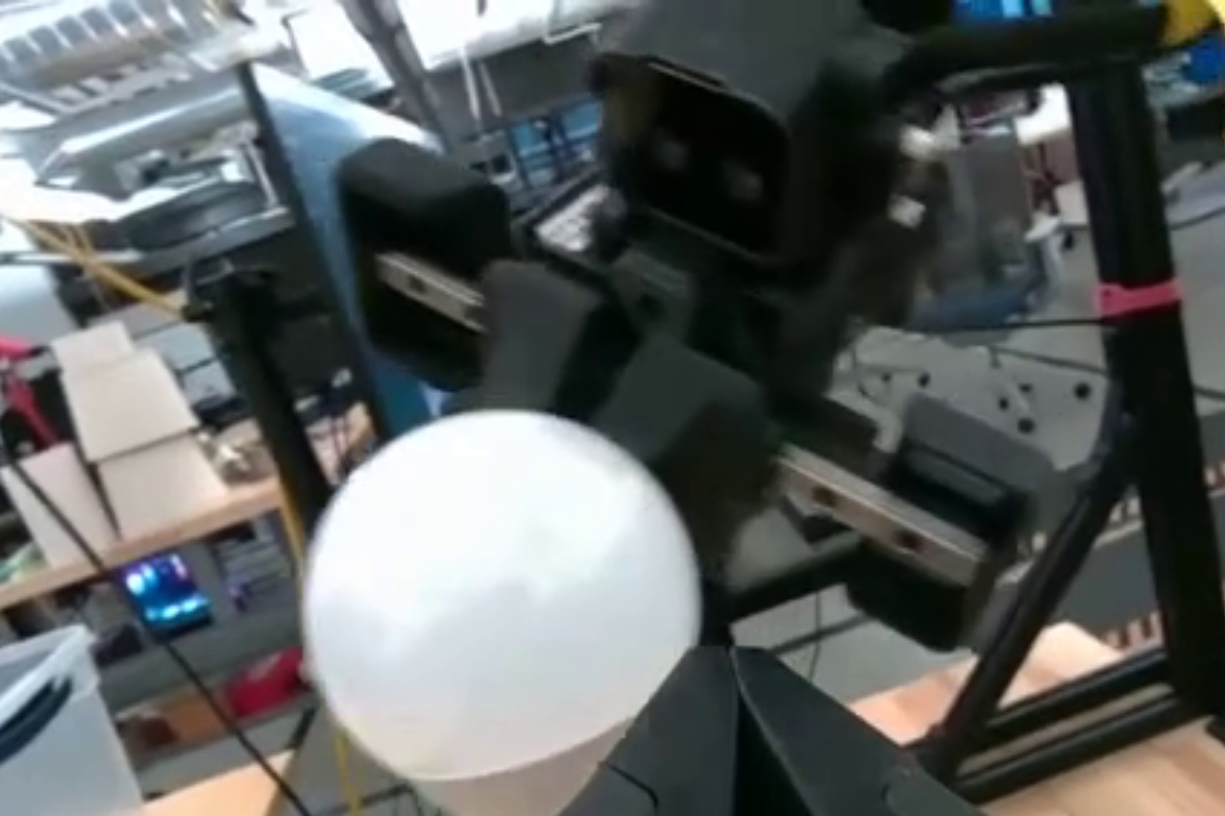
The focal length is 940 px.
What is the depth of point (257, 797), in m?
1.004
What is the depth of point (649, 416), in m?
0.191
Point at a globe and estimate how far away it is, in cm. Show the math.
Pixel: (500, 592)
Edges: (369, 753), (616, 448)
Span in pixels = √((616 − 369)² + (753 − 448)²) = 392 px
True span ≈ 5.3 cm
Depth = focal length × true span ÷ span in pixels = 940 × 5.3 ÷ 392 = 12.7 cm
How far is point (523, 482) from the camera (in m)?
0.127
